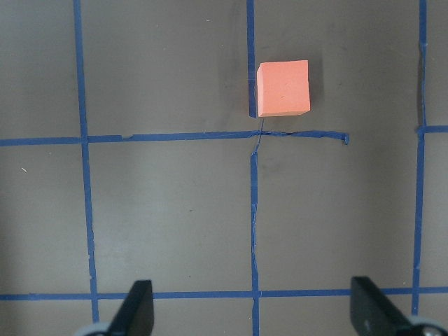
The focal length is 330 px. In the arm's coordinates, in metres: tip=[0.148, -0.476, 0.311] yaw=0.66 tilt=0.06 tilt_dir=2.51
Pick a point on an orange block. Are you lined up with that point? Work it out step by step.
Orange block: pixel (282, 87)
Where the gripper would land: (239, 199)
Error right in the image ≈ 0.055 m
Error up in the image ≈ 0.146 m
Image right, in the arm's axes = (cos(yaw), sin(yaw)) = (cos(0.66), sin(0.66)) = (0.790, 0.613)
Image up, in the arm's axes = (-sin(yaw), cos(yaw)) = (-0.613, 0.790)
Move = error right × image right + error up × image up = 0.055 × (0.790, 0.613) + 0.146 × (-0.613, 0.790) = (-0.046, 0.149) m
Goal = tip + move = (0.148, -0.476) + (-0.046, 0.149) = (0.102, -0.327) m
Distance to move = √((-0.046)² + 0.149²) = 0.156 m
Lined up (within 0.02 m)? 0.156 ≥ 0.02, so no
